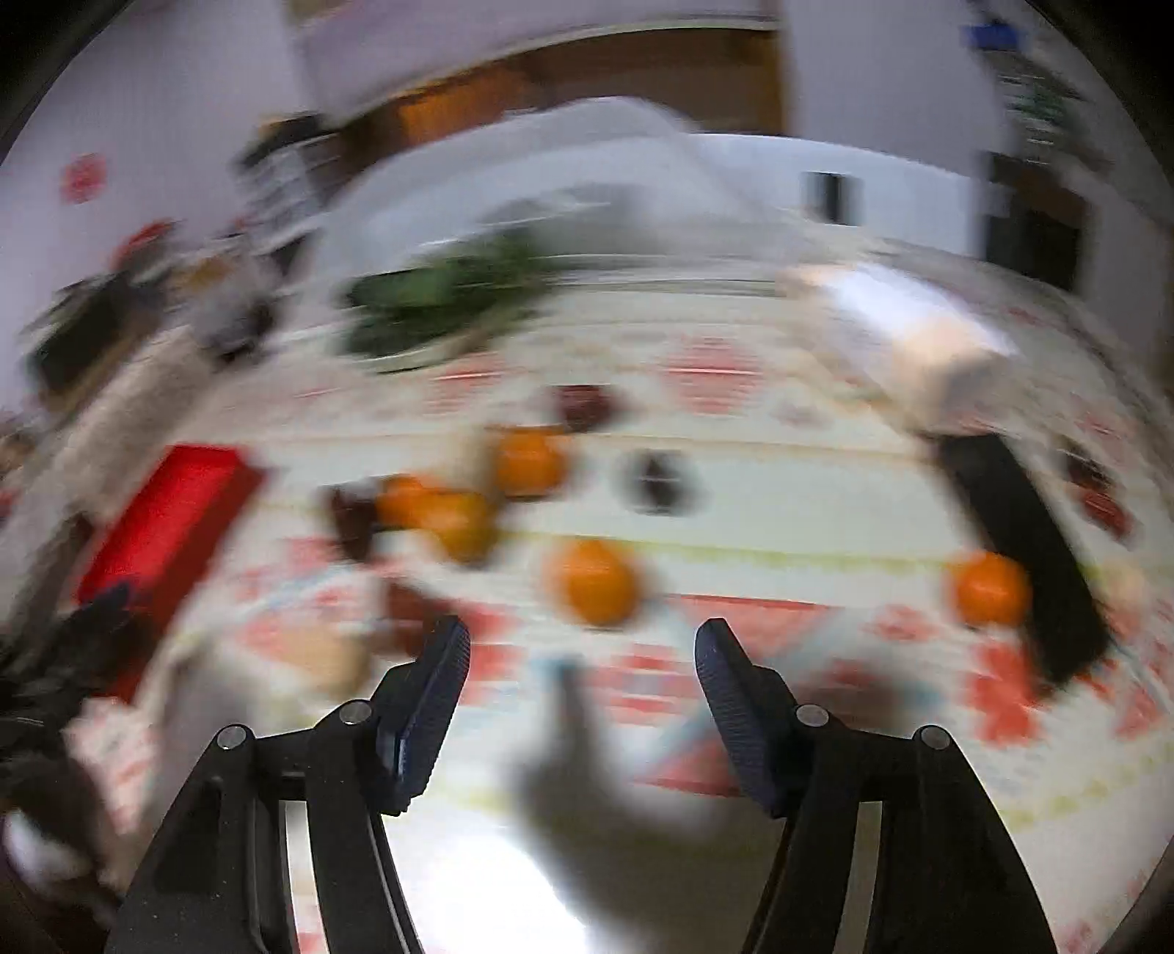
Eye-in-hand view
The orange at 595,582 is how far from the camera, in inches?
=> Its depth is about 6.3in.
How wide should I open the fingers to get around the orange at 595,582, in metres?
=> Roughly 0.035m.
